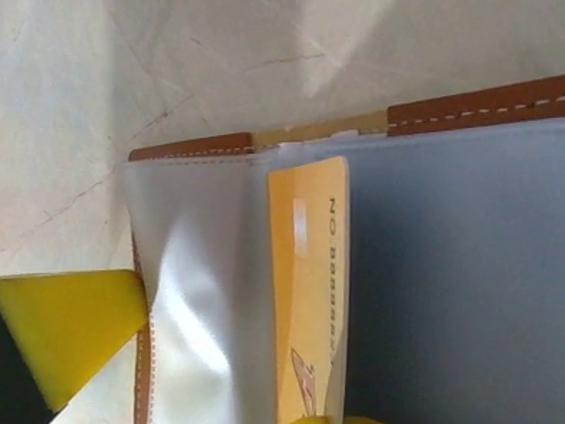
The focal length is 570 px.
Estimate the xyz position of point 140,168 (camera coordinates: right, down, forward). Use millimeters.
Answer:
(-39, -12, 162)

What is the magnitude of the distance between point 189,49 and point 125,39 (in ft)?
0.12

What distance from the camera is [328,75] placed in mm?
115

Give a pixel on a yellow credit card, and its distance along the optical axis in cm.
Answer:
[309,280], 9.9 cm

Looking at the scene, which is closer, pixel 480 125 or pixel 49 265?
pixel 480 125

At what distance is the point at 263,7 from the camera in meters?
0.13

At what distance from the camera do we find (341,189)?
83 millimetres

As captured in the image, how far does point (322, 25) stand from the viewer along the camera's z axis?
11.6 centimetres

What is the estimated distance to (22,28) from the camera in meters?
0.24

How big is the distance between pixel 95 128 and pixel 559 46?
0.16 metres

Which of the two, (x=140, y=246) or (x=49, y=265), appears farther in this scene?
(x=49, y=265)

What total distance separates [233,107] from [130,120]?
5.2cm

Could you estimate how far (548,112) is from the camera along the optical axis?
80 millimetres

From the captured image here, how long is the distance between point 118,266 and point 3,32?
0.460 feet

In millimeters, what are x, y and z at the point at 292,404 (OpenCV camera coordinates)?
(2, 38, 111)

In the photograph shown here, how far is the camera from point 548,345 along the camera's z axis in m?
0.08

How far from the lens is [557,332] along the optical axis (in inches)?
2.96

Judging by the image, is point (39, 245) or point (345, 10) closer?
point (345, 10)
